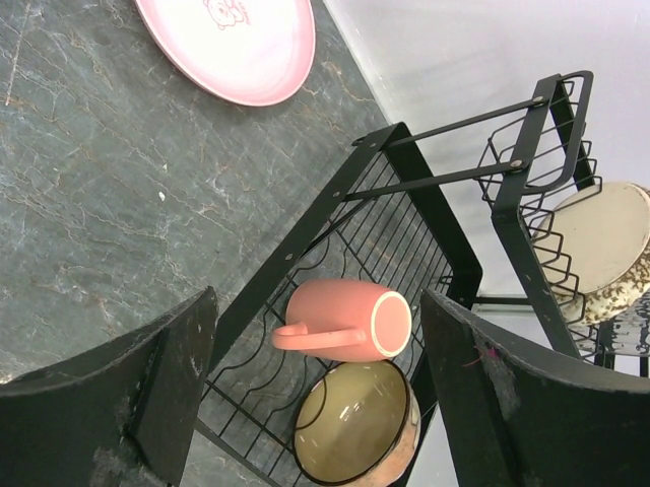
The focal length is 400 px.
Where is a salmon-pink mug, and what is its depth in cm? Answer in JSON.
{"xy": [343, 320], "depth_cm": 34.9}
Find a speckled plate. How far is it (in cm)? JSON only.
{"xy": [603, 227], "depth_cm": 35.7}
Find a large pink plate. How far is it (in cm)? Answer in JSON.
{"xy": [245, 50], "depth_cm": 42.2}
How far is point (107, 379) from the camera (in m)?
0.073
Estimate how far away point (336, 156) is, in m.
0.511
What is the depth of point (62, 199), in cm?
30.0
